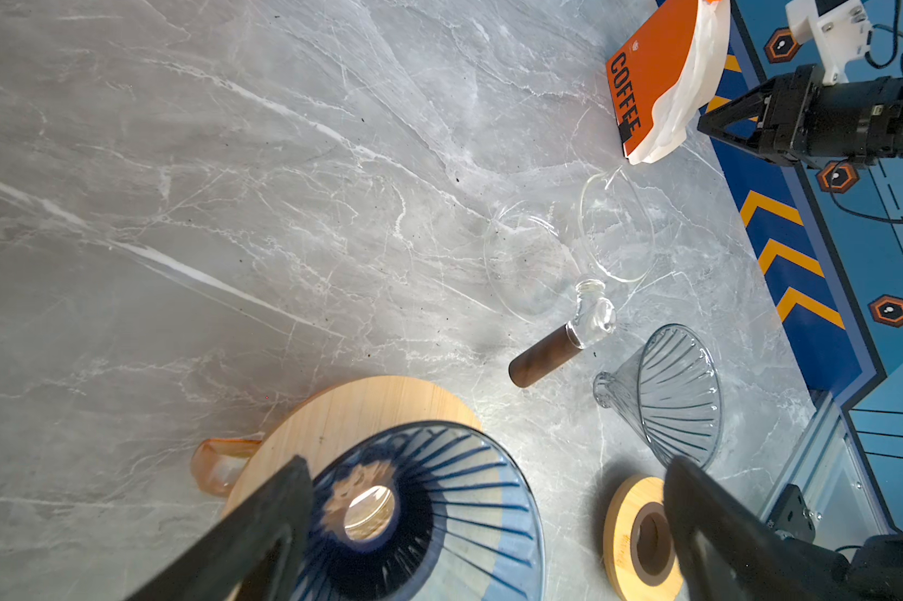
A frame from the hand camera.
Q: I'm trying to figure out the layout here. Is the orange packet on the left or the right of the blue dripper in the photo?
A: right
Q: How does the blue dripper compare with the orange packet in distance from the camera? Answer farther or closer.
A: closer
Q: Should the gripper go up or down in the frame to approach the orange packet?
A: up
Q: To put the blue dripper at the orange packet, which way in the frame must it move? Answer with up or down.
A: up
